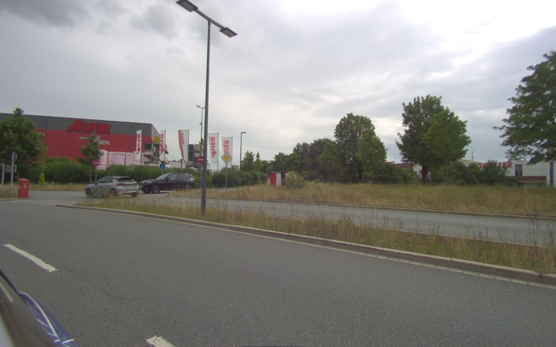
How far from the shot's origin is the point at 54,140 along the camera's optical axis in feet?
170

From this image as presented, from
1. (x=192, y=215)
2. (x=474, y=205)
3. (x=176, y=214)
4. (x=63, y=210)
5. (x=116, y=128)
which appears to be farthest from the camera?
(x=116, y=128)

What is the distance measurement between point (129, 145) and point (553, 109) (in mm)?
58932

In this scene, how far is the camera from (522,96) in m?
23.0

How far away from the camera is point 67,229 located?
7.88 meters

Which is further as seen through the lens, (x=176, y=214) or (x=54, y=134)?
(x=54, y=134)

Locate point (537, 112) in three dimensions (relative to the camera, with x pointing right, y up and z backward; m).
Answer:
(20.19, 4.47, -22.07)

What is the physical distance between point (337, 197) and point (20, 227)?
1364 centimetres

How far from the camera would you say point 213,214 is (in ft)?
32.0

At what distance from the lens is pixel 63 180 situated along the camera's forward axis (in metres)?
36.3

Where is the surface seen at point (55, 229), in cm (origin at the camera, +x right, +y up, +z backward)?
(-599, -152, -794)

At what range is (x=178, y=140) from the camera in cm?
3638

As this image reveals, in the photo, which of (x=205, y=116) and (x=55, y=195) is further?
(x=55, y=195)

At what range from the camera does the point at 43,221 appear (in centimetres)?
935

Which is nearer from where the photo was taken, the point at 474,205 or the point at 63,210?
the point at 474,205

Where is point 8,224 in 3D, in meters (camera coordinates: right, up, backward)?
(-8.15, -1.55, -8.89)

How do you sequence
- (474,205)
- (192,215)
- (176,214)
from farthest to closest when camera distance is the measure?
(474,205) → (176,214) → (192,215)

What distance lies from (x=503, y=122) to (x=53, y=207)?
33.7m

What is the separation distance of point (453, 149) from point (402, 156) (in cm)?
1472

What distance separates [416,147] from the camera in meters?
37.4

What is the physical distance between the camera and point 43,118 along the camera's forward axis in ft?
169

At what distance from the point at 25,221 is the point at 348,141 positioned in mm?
46906

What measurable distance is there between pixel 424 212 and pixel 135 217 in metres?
10.4
